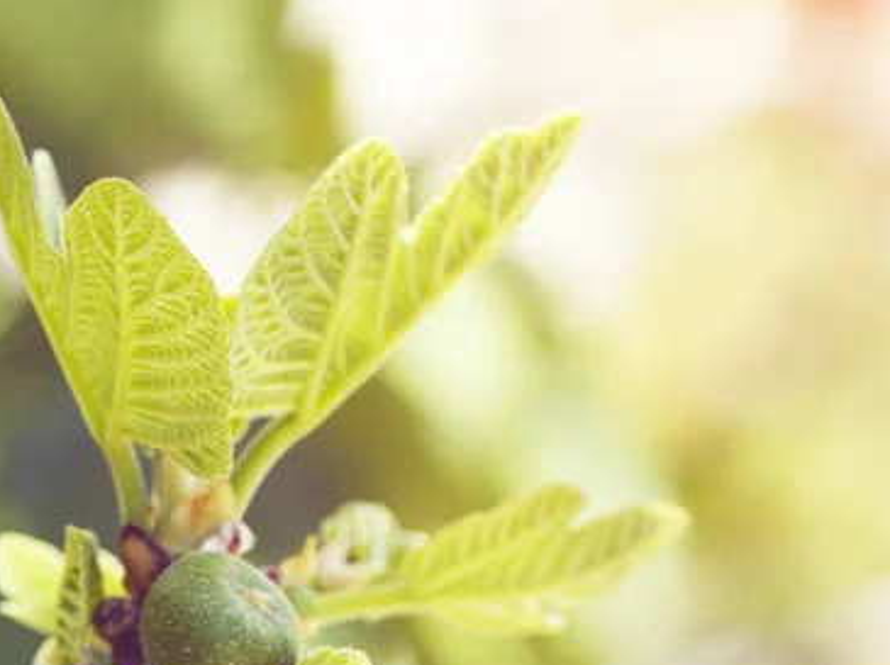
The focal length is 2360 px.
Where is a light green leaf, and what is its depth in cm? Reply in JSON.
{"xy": [369, 276], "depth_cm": 34.2}
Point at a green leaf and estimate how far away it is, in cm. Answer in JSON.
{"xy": [40, 252], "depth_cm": 31.5}
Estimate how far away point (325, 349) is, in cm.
33.7
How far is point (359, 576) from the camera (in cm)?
36.2
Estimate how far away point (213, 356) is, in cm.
30.8
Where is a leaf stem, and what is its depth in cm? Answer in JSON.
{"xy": [262, 459], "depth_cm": 34.7}
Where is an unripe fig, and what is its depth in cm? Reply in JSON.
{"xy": [220, 629], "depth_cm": 29.9}
